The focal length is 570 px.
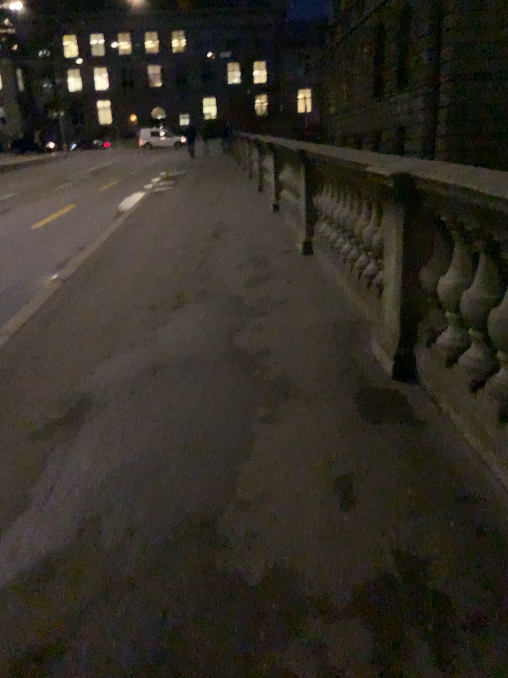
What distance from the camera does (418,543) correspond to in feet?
6.01

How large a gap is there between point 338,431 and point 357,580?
34.8 inches

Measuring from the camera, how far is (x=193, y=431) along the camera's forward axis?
2.64 meters

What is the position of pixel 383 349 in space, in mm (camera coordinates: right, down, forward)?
(736, 102, 3193)

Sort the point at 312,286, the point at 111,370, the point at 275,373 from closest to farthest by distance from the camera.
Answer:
1. the point at 275,373
2. the point at 111,370
3. the point at 312,286

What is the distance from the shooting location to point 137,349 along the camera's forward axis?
3.71 metres

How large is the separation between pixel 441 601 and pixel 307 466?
2.61 feet

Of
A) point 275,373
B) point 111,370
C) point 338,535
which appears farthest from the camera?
point 111,370

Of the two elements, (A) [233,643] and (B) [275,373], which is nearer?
(A) [233,643]

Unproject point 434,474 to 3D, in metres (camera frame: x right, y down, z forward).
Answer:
(0.69, 0.54, 2.17)

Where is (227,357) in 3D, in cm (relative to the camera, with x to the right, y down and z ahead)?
(-15, 16, 346)

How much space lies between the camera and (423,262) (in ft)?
9.30

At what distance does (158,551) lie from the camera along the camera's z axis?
1903 mm

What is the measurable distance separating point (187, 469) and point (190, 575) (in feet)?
1.97

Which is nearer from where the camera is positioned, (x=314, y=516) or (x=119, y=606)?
(x=119, y=606)

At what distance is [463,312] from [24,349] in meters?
2.89

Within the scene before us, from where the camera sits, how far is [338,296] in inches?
175

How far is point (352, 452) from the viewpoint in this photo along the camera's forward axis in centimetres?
238

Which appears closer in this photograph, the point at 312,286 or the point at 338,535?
the point at 338,535

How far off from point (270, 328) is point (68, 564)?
89.5 inches

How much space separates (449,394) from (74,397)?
195 centimetres

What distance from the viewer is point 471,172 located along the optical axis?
224 centimetres

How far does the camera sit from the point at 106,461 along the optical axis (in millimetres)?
2457
